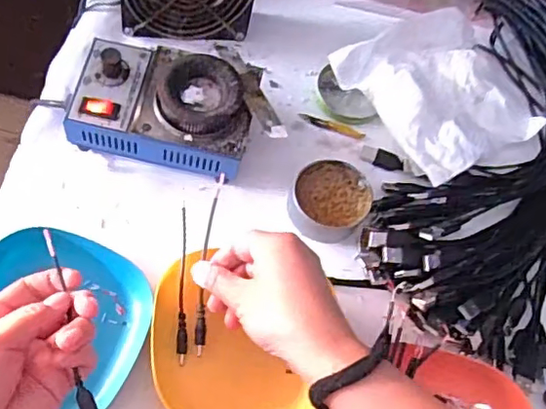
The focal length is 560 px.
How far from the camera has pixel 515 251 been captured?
1.620 ft

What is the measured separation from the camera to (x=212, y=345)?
0.415 meters

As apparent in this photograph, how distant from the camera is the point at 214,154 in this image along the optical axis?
1.521ft

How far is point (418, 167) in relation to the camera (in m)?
0.512

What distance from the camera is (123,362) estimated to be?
0.390 m

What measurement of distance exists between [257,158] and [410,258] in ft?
0.512

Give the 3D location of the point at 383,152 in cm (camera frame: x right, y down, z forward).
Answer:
(9.3, -4.3, 53.5)

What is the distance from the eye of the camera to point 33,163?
1.527ft

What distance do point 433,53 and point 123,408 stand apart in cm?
42.1

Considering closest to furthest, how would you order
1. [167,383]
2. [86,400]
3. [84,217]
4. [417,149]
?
[86,400] < [167,383] < [84,217] < [417,149]

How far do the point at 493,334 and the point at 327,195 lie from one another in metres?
0.167

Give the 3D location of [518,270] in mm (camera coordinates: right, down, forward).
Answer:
(192, 56, 493)

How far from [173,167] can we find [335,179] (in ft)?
0.449

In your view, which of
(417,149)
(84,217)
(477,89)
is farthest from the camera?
(477,89)

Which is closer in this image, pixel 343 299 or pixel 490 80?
pixel 343 299

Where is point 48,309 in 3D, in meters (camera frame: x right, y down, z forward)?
(-0.136, 0.062, 0.317)

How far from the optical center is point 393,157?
532 millimetres

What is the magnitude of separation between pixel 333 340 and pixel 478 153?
26.7cm

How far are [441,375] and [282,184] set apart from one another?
0.200 meters

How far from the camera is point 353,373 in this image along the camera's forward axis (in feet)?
1.032

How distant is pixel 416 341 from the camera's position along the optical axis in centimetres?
42.4

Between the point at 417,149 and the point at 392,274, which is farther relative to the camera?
the point at 417,149

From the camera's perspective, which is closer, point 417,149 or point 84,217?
point 84,217
